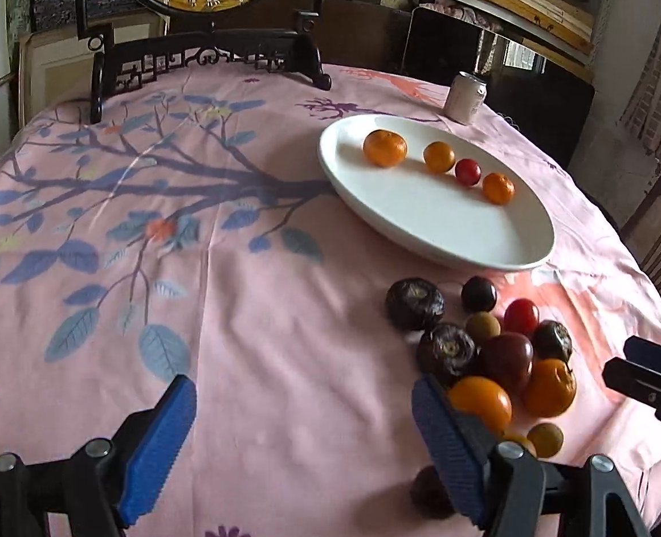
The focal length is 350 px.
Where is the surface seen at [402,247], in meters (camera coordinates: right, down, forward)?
(0.059, -0.017, 0.280)

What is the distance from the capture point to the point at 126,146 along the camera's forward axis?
1.065 ft

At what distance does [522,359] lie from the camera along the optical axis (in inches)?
7.22

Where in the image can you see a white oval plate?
[462,244]

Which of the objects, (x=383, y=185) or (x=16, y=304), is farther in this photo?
(x=383, y=185)

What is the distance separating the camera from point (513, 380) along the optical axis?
18.0 centimetres

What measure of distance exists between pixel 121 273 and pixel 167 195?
0.305ft

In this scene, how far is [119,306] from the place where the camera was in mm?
190

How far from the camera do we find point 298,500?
13.8 cm

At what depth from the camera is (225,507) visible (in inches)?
5.04

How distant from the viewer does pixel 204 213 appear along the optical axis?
26.4 centimetres

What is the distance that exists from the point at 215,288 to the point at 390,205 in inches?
6.81

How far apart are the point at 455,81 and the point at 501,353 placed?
1.747 ft

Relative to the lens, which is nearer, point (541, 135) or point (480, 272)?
point (480, 272)

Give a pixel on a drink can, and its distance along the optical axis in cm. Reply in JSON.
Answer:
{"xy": [465, 97], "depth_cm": 53.2}

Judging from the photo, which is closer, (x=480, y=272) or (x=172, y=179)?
(x=480, y=272)

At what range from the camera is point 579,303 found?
28.6 cm

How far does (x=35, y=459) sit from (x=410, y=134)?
469mm

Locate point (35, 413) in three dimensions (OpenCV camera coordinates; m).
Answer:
(-0.159, 0.078, 0.127)
